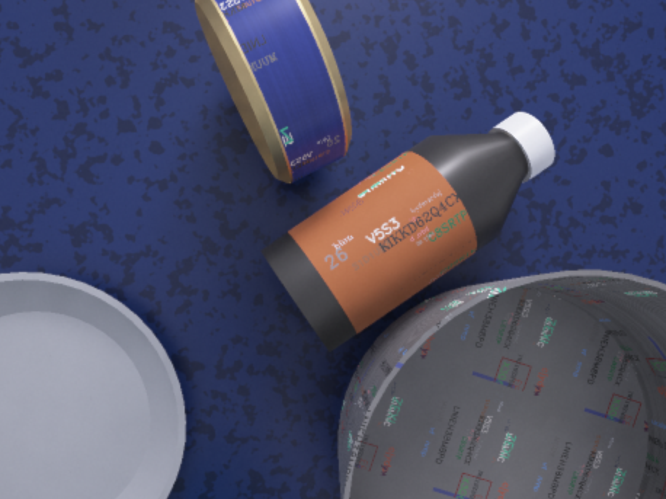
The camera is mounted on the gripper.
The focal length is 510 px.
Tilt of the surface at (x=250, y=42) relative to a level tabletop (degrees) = 2
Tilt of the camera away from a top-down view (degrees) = 7
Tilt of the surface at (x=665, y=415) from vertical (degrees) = 6
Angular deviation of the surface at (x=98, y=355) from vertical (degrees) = 90
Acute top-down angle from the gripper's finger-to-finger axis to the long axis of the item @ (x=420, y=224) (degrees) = 34
